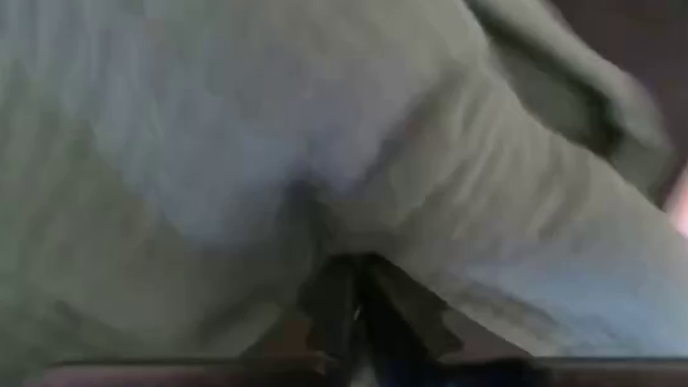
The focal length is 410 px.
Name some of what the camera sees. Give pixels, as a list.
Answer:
- cloth (298, 218)

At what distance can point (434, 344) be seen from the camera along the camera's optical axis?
2.43 inches

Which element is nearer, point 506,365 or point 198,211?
point 506,365

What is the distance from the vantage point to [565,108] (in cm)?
13.9

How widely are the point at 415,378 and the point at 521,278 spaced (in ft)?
0.162

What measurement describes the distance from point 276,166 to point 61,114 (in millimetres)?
49

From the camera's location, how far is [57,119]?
0.087 meters

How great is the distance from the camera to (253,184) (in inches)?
3.66

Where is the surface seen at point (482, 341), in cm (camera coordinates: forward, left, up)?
(6.1, -2.1, -2.2)

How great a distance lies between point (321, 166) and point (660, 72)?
140 mm

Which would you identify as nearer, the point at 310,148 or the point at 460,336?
the point at 460,336

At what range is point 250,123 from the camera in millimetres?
91

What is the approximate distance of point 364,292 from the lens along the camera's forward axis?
0.093 meters

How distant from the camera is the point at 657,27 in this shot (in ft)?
0.507

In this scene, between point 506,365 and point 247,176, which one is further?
point 247,176

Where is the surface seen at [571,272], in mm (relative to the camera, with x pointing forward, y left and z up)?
(109, -60, -21)

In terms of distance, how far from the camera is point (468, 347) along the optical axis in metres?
0.059
